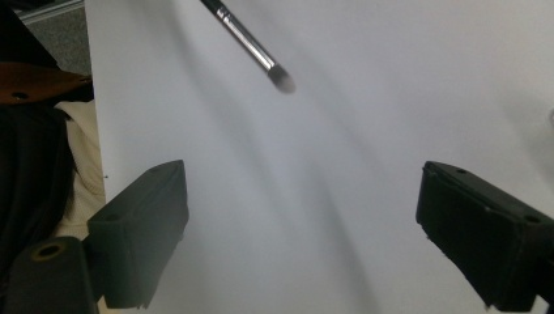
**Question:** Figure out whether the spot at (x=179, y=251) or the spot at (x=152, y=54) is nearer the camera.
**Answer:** the spot at (x=179, y=251)

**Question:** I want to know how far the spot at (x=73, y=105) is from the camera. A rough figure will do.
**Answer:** 316 millimetres

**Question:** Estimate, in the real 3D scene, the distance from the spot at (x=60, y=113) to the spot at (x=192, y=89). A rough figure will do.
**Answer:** 212 millimetres

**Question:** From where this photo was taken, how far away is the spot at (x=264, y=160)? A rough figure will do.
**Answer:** 183 millimetres

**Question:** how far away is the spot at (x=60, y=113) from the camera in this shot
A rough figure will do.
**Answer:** 312 millimetres

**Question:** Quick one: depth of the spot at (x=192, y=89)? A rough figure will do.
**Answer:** 201 millimetres

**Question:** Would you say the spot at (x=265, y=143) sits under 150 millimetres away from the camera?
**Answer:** no

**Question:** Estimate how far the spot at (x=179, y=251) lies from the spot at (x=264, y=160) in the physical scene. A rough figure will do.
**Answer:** 75 millimetres

